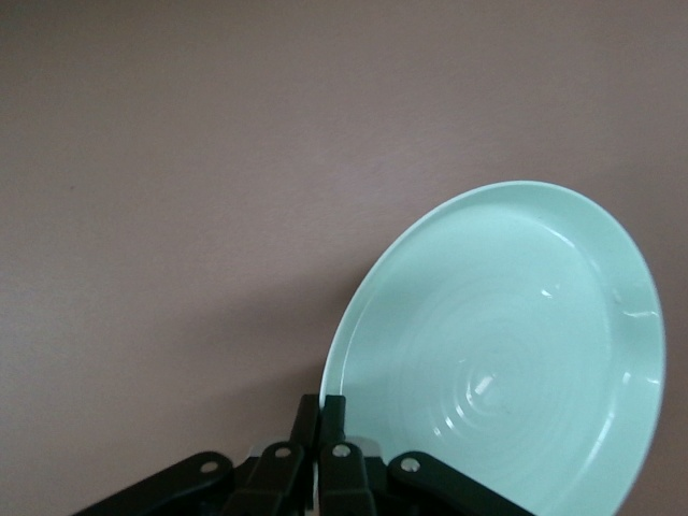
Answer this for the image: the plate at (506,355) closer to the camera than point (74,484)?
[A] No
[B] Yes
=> [B]
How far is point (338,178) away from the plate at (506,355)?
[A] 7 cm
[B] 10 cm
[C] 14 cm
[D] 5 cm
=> [C]
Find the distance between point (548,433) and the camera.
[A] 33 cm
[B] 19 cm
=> [B]
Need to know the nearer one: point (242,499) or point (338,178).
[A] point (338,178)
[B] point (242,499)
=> [B]
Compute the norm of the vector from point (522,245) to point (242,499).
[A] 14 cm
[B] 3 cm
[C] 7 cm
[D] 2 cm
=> [A]
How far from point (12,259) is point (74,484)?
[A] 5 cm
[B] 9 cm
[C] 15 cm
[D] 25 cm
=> [C]
